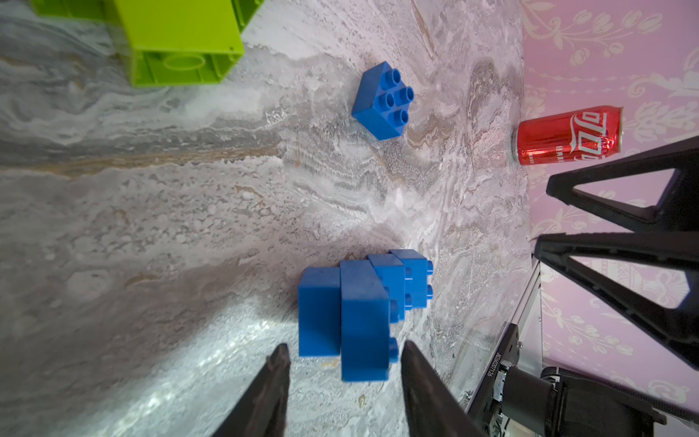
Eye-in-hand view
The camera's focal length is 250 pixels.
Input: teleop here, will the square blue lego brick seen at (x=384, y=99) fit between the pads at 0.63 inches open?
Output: no
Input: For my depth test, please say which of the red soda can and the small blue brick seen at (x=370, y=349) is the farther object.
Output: red soda can
